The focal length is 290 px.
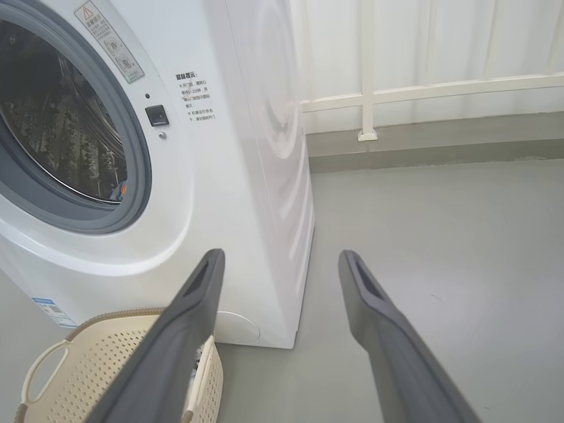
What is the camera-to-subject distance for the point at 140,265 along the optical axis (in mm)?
486

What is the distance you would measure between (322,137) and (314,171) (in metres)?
0.214

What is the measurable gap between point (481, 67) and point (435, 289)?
3.048ft

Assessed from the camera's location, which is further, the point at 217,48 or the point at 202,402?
the point at 202,402

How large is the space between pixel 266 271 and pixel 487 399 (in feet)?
1.366

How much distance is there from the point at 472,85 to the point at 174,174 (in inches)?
47.08

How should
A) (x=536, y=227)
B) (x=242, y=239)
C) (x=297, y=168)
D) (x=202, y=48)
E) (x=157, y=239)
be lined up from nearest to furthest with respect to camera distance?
(x=202, y=48) → (x=242, y=239) → (x=157, y=239) → (x=297, y=168) → (x=536, y=227)

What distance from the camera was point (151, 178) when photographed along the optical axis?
1.288 ft

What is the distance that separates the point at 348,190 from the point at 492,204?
1.446ft

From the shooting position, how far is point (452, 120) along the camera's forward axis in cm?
126.6

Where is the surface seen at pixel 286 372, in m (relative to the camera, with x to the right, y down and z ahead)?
(0.008, 0.310, 0.527)

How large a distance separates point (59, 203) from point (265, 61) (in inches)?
17.10

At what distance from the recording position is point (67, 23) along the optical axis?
30.0 centimetres

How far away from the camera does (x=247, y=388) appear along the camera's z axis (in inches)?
20.12

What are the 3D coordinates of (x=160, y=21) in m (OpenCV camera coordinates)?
(-0.112, -0.175, 0.270)

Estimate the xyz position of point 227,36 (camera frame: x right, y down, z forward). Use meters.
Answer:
(-0.055, -0.176, 0.298)

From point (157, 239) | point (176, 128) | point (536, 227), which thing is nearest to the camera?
point (176, 128)

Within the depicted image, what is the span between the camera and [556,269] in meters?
0.630

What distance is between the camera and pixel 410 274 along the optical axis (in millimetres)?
690

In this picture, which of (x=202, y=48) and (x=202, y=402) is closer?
(x=202, y=48)

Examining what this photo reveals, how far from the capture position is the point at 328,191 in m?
1.089

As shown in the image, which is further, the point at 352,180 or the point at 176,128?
the point at 352,180

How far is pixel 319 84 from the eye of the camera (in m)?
1.224
